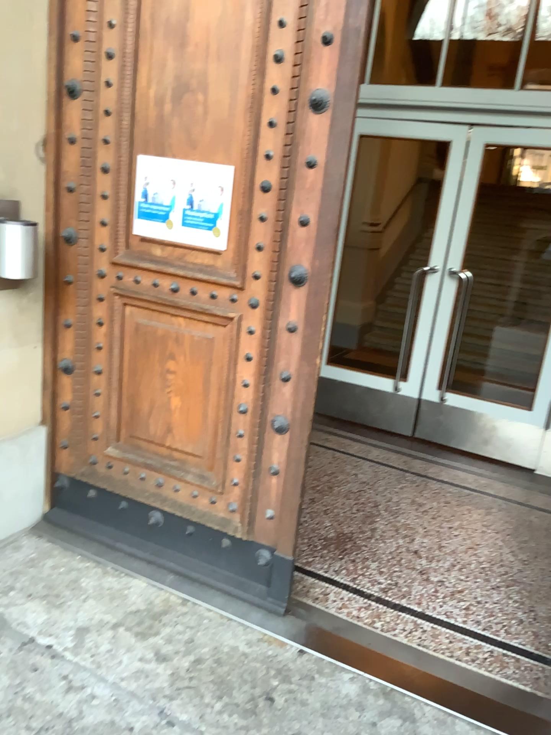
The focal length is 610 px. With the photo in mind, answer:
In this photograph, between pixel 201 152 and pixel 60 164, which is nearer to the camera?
pixel 201 152

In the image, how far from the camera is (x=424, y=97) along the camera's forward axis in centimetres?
403

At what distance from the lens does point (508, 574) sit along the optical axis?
2.90 meters

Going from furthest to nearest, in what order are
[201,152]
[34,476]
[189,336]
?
[34,476], [189,336], [201,152]

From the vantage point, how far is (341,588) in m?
2.64

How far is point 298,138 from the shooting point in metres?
2.06

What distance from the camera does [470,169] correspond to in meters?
4.02

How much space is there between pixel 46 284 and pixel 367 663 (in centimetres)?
195

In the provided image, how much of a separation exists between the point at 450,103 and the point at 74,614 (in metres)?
3.64

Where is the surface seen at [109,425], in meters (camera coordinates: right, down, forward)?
(-0.73, 0.29, 2.70)

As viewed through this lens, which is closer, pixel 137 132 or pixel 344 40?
pixel 344 40

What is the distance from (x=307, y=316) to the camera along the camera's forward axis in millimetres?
2166

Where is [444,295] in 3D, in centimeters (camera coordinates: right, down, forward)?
(117, -44, 420)

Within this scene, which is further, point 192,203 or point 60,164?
point 60,164

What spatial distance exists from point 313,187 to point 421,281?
2.41 metres

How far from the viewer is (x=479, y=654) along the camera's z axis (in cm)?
233

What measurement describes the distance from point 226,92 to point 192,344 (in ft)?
3.10

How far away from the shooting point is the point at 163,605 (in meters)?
2.40

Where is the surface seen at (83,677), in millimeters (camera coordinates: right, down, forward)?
(-630, 1047, 2014)

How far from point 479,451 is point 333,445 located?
105 cm

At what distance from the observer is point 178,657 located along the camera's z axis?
2.15m

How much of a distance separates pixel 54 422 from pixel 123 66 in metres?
1.51

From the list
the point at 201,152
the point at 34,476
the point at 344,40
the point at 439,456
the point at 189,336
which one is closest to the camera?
the point at 344,40
